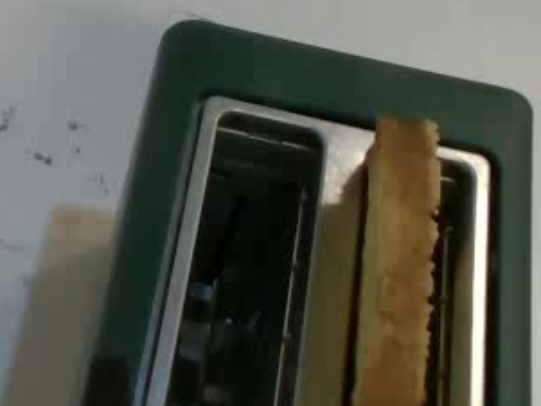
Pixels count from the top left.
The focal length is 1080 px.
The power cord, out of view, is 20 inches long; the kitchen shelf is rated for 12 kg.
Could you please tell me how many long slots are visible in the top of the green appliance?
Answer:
There are two slots.
Does the toast at 396,286 fall at a range of less than 15 cm from the camera? (yes/no)
Answer:
no
How much distance separates the camera from pixel 17,365? (in centimeters)
Answer:
45 cm
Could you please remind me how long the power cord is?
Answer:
The power cord is 20 inches long.
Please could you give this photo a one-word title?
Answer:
Breakfast
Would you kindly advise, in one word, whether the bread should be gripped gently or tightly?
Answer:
Gently
